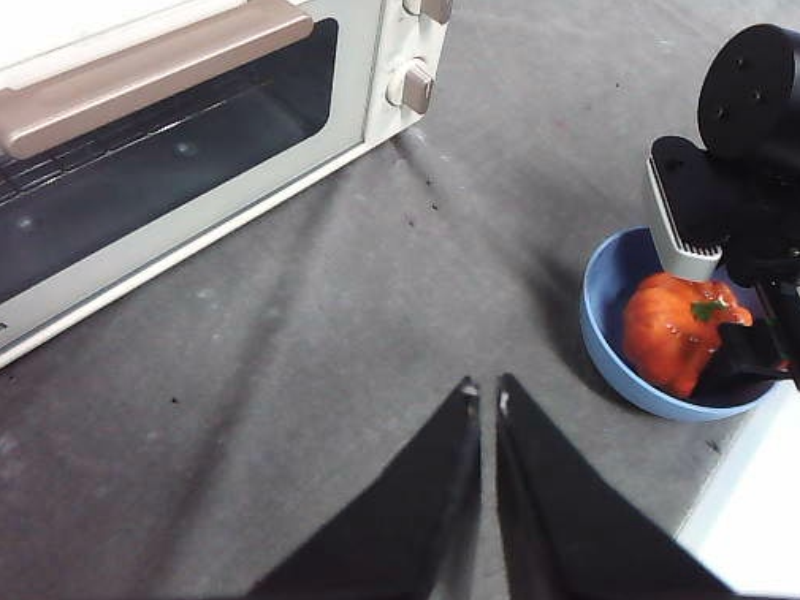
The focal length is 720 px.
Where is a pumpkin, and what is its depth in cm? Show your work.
Location: (681, 328)
Edge pixels: (636, 290), (712, 354)
Span in pixels = sqrt((712 - 636)**2 + (354 - 290)**2) = 99 px
Real span ~ 6.1 cm
Depth = focal length * real span / span in pixels = 720 * 6.1 / 99 = 44.4 cm
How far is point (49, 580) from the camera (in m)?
0.333
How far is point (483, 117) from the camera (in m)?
0.607
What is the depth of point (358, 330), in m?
0.453
